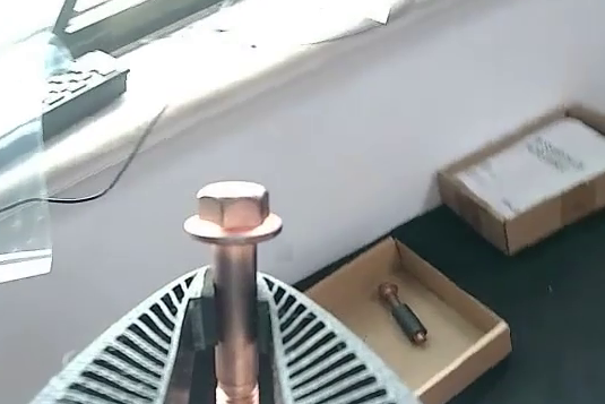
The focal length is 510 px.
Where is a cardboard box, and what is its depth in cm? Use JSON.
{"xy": [469, 340], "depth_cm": 48.3}
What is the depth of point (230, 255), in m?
0.119
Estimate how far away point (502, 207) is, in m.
0.536
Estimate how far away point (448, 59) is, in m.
0.514
